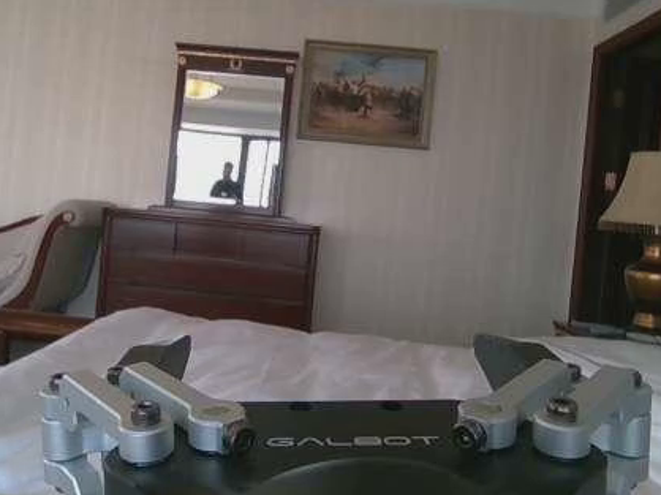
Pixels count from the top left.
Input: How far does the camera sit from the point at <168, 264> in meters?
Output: ~3.17m.
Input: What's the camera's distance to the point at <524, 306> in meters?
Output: ~3.72m.
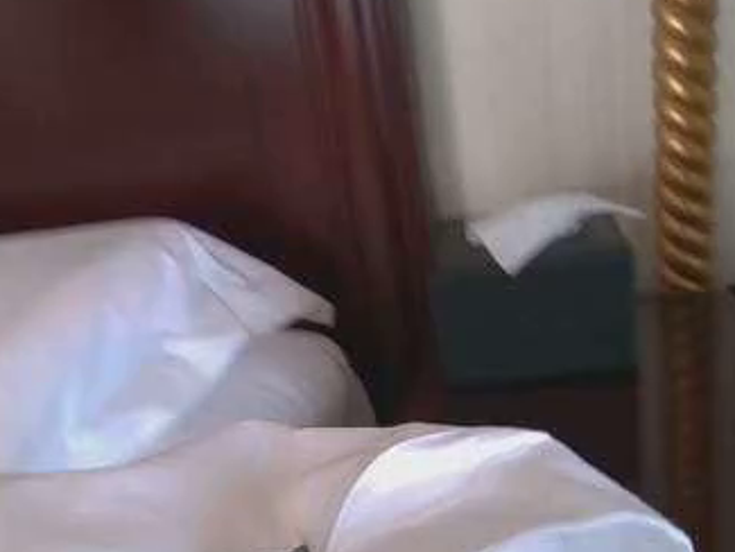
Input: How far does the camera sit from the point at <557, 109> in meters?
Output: ~0.75m.
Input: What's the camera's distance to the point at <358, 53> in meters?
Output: ~0.66m.
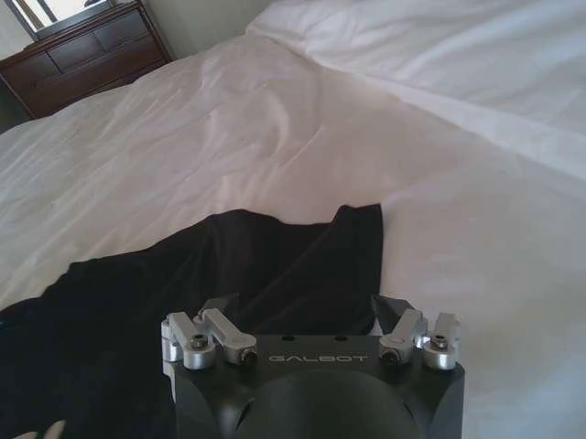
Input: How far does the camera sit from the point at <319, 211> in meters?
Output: ~0.34m.
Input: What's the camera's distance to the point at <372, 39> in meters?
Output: ~0.56m.
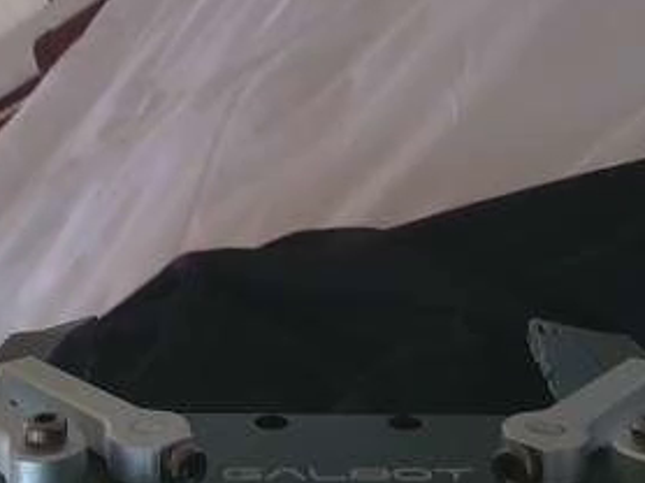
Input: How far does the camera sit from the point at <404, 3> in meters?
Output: ~0.59m.
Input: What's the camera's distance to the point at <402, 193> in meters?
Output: ~0.43m.
